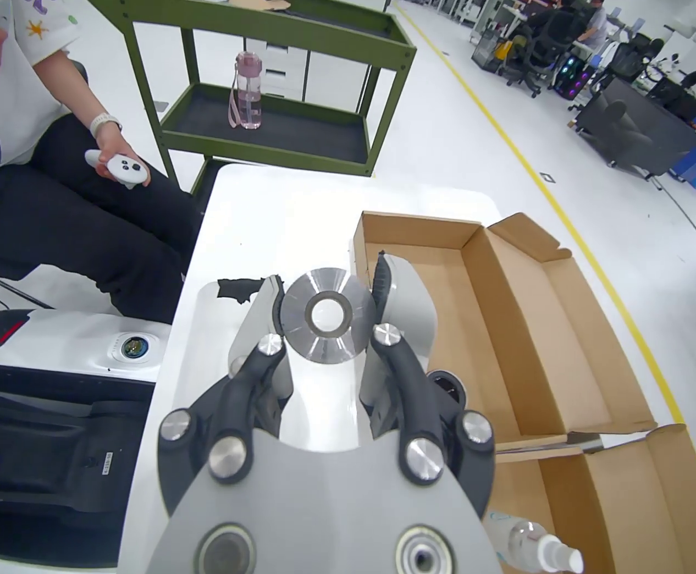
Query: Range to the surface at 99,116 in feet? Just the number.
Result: 1.5
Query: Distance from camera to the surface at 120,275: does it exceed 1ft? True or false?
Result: True.
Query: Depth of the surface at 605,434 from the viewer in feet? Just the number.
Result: 0.9
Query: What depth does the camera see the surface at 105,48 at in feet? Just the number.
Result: 5.6
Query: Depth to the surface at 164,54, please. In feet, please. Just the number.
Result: 6.0
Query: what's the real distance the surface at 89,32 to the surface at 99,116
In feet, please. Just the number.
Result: 9.5
